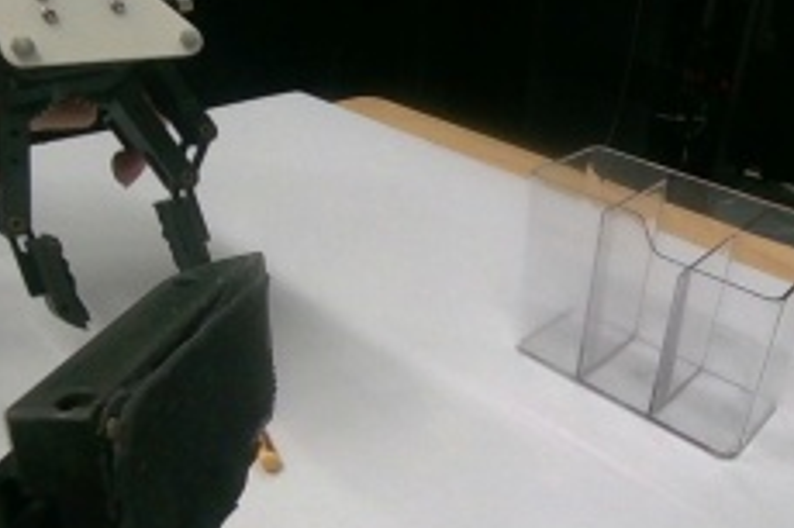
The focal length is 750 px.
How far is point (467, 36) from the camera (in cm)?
165.0
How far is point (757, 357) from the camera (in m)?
0.312
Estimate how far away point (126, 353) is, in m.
0.067
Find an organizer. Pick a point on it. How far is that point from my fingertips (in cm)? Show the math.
Where the fingertips would meet: at (558, 305), depth ≈ 11.2 cm
Organizer: at (671, 264), depth ≈ 32.5 cm
Ahead = object depth − fingertip depth = 32.5 − 11.2 = 21.3 cm
Right of the fingertips ≈ 6.6 cm
Down from the fingertips ≈ -0.5 cm
Straight-line distance = √(ahead² + right² + down²) = √(21.3² + 6.6² + (-0.5)²) = 22.3 cm
